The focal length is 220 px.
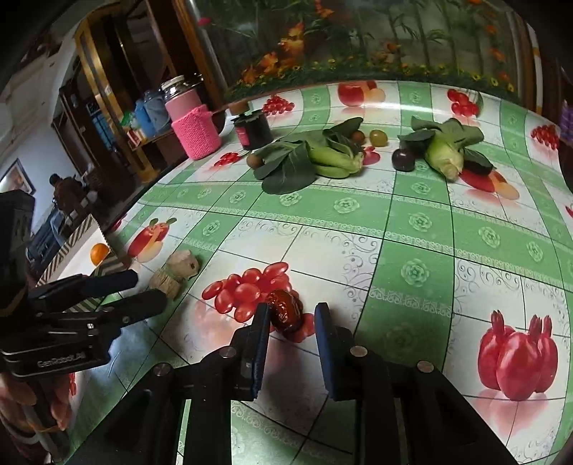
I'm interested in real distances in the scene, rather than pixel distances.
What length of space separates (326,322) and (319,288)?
0.047 meters

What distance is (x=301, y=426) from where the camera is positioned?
9.2 centimetres

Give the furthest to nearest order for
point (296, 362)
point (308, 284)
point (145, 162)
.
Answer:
1. point (145, 162)
2. point (308, 284)
3. point (296, 362)

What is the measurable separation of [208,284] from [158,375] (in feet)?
0.380

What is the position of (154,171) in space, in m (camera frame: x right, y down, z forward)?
(-1.288, -0.797, 1.737)

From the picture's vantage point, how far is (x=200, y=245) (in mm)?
210

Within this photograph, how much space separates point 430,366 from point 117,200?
13.561 ft

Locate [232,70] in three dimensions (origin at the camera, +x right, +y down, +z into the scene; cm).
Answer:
(-34.2, -113.0, 97.0)

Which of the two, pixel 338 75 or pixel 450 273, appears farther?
pixel 338 75

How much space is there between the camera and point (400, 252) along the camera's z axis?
0.480 ft

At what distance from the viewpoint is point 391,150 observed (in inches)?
9.65

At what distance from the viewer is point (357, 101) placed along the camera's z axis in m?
0.324

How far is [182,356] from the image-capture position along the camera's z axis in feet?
0.446

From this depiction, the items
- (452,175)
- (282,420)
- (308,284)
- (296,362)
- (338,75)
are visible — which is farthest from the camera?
(338,75)

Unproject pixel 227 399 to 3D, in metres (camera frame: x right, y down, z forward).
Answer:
(-0.021, 0.049, 0.062)

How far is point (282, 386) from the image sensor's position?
0.110 meters

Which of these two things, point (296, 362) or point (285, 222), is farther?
point (285, 222)

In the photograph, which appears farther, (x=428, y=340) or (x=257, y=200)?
(x=257, y=200)

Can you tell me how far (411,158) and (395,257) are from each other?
132mm

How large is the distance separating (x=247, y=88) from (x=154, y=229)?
121.0 centimetres

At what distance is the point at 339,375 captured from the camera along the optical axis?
0.230ft

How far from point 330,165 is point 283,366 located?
0.628 ft

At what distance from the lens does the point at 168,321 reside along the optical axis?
0.526 ft
